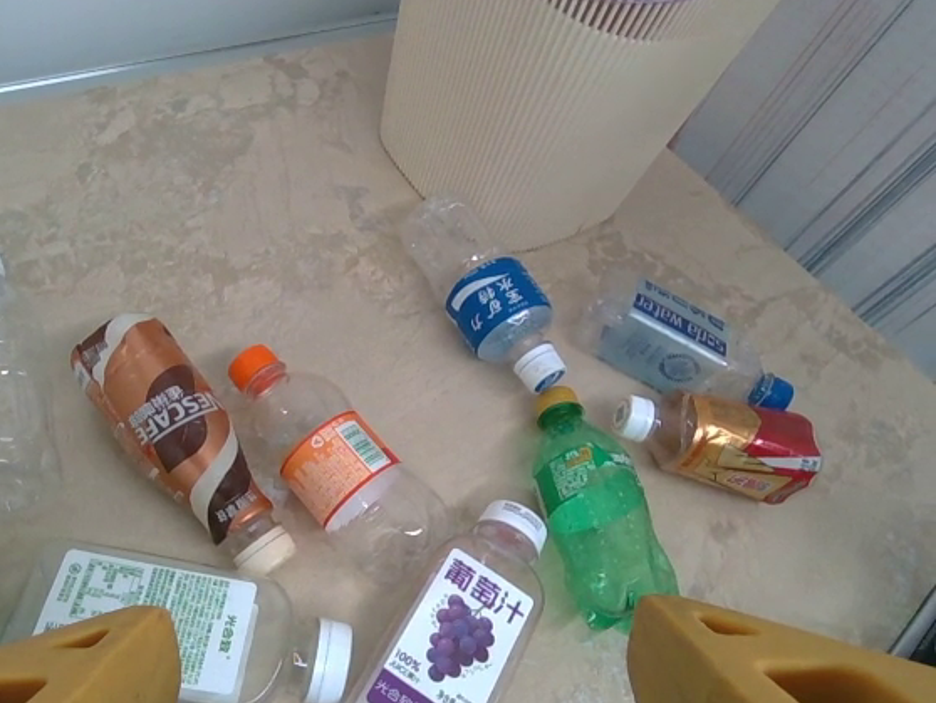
Query: If I put my fingers on the right side of the green bottle at <601, 512>, from the camera's view, are they between the green bottle at <601, 512> and the orange-capped bottle at <332, 462>?
Result: No.
Query: Explaining to a person looking back at the camera: is the orange-capped bottle at <332, 462> on their right or left relative to the brown coffee bottle at <165, 420>?
Result: Left.
Query: Suppose a fan blew on the brown coffee bottle at <165, 420> from the side that faces away from the centre of the picture. Which way would it get pushed, right or left?
Result: Right.
